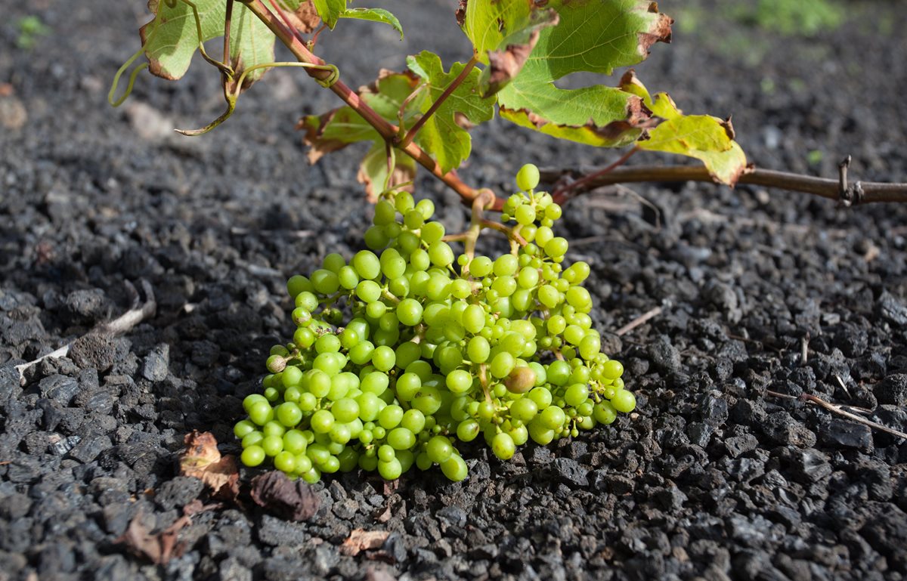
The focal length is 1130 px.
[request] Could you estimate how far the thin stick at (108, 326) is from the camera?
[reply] Its depth is about 57.7 cm.
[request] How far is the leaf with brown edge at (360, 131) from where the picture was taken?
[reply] 59.1 cm or so.
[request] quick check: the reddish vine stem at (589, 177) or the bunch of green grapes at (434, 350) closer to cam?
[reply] Closer: the bunch of green grapes
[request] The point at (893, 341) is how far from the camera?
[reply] The point at (893, 341) sits about 57.7 cm away.
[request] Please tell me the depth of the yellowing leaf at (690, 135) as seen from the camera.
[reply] Approximately 54.5 cm.
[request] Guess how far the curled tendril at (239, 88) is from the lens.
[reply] It's 50.8 cm away.
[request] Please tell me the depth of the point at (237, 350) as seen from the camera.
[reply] Looks like 57.7 cm.
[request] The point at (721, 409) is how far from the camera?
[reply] About 52.3 cm.
